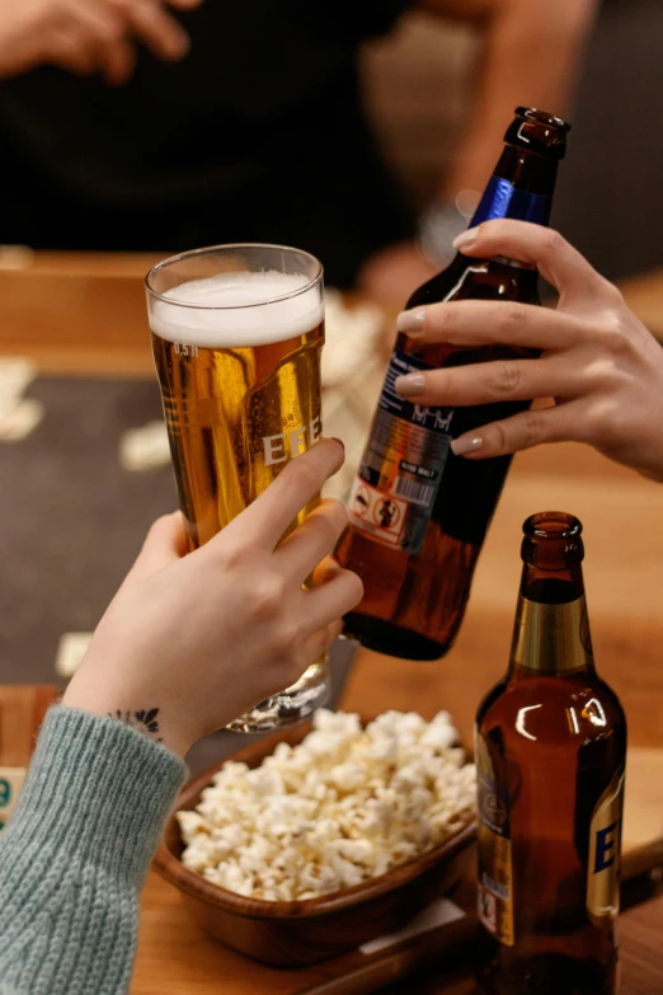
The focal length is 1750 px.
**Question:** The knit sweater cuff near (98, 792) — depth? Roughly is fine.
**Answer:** ~709 millimeters

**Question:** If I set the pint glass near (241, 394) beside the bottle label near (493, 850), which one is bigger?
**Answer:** The pint glass

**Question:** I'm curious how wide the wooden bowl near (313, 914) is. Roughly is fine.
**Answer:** ~131 millimeters

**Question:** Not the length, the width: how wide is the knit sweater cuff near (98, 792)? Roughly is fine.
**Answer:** ~66 millimeters

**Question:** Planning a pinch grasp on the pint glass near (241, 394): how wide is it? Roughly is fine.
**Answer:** ~67 millimeters

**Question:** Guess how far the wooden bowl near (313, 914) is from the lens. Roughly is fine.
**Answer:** ~777 millimeters

